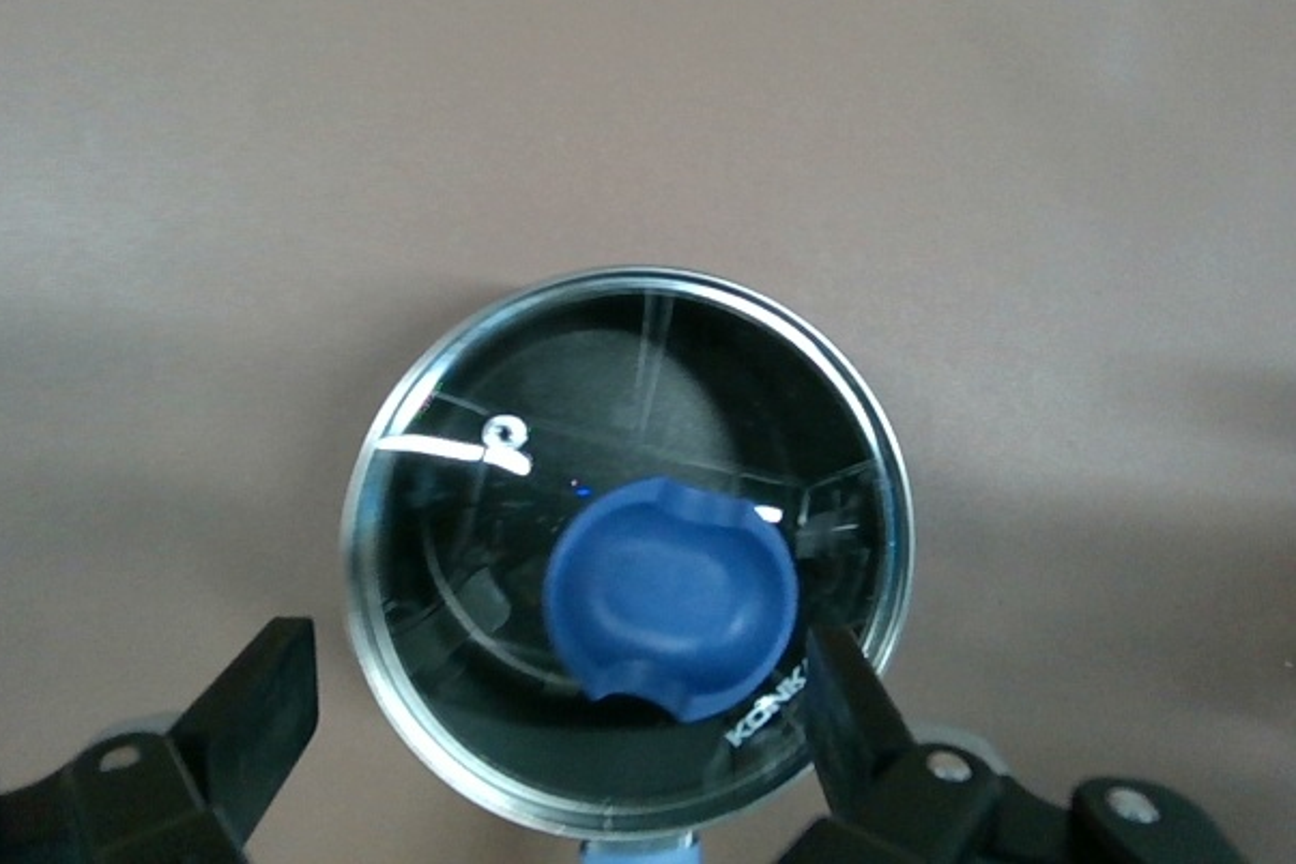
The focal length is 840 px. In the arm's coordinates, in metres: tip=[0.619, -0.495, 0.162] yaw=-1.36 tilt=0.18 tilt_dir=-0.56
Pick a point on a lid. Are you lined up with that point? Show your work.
Lid: pixel (495, 665)
Where the gripper would land: (552, 620)
Error right in the image ≈ -0.016 m
Error up in the image ≈ -0.041 m
Image right, in the arm's axes = (cos(yaw), sin(yaw)) = (cos(-1.36), sin(-1.36)) = (0.209, -0.978)
Image up, in the arm's axes = (-sin(yaw), cos(yaw)) = (0.978, 0.209)
Move = error right × image right + error up × image up = -0.016 × (0.209, -0.978) + (-0.041) × (0.978, 0.209) = (-0.043, 0.007) m
New position = tip + move = (0.619, -0.495) + (-0.043, 0.007) = (0.576, -0.488) m
Length of the move = √((-0.043)² + 0.007²) = 0.044 m
Lined up (within 0.02 m)? 0.044 ≥ 0.02, so no
